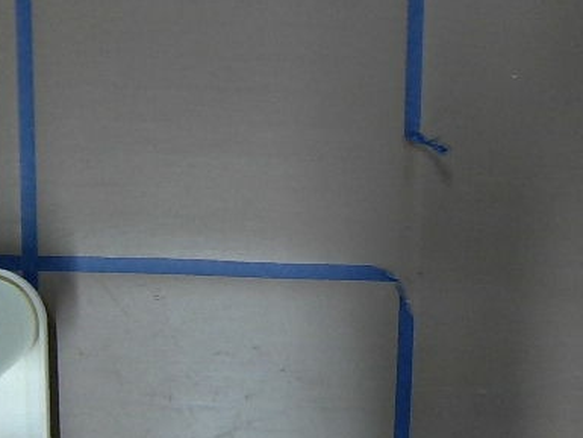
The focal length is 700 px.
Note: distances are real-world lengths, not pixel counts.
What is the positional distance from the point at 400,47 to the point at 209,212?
15.6 cm

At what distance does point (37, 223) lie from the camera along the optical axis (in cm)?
45.6

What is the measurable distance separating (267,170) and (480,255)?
144 millimetres

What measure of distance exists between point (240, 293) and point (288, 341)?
44 millimetres

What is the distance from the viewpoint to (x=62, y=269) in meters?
0.457

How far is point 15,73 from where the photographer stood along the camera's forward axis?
1.482 feet

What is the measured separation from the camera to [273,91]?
17.31 inches

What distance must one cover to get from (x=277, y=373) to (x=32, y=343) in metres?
0.156

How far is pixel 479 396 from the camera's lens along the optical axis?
1.438ft

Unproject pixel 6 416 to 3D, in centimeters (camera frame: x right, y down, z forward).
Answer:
(-18.5, 12.8, 46.4)

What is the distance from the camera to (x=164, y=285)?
1.480 feet

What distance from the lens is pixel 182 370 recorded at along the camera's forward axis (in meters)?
0.453

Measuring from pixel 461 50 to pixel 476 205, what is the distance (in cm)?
9.5

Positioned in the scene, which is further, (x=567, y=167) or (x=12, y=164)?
(x=12, y=164)

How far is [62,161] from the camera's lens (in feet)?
1.484

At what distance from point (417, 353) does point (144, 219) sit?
193mm

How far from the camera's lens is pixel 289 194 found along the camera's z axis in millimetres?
442

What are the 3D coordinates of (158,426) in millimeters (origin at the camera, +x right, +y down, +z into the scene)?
(-86, 135, 456)

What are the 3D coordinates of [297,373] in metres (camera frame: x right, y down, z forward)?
(0.004, 0.099, 0.447)
